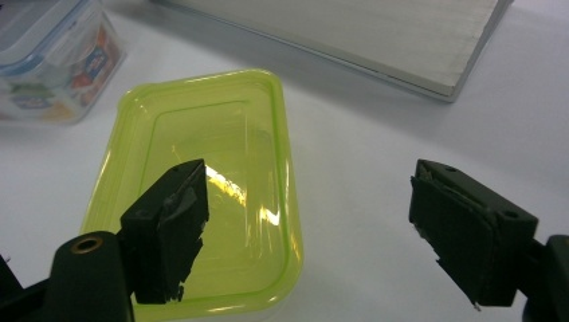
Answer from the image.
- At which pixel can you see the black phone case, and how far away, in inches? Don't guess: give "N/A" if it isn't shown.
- N/A
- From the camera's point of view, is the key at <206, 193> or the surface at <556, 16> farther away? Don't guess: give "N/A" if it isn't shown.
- N/A
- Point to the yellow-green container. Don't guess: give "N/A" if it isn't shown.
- <222, 167>
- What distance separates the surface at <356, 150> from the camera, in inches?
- 8.5 in
